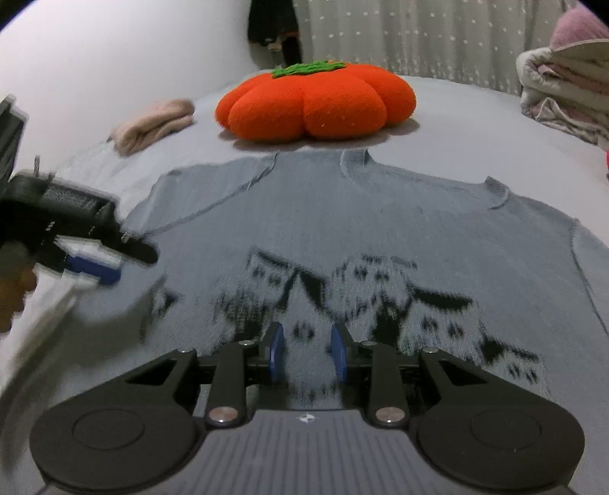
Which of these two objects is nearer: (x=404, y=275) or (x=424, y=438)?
(x=424, y=438)

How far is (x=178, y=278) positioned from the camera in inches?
8.53

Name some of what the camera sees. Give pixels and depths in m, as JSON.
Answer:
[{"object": "grey sweater", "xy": [381, 229], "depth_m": 0.231}]

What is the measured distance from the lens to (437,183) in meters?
0.283

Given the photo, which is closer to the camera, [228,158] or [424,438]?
[424,438]

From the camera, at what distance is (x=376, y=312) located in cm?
16.8

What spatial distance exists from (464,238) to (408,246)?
52 millimetres

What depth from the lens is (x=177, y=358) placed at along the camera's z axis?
0.258 ft

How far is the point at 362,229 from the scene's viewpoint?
0.766ft

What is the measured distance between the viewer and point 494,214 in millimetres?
226

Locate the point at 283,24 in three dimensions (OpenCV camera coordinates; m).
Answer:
(-0.191, -2.008, 1.750)

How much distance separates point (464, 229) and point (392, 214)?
0.067 meters

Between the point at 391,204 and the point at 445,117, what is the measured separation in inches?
15.85

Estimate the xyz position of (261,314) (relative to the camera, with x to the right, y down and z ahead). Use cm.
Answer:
(-2.9, 3.3, 18.1)

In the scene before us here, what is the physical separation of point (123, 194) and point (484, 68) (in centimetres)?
235.3

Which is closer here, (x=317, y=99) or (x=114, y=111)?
(x=317, y=99)

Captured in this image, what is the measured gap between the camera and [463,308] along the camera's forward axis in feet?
0.521

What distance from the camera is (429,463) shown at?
41 millimetres
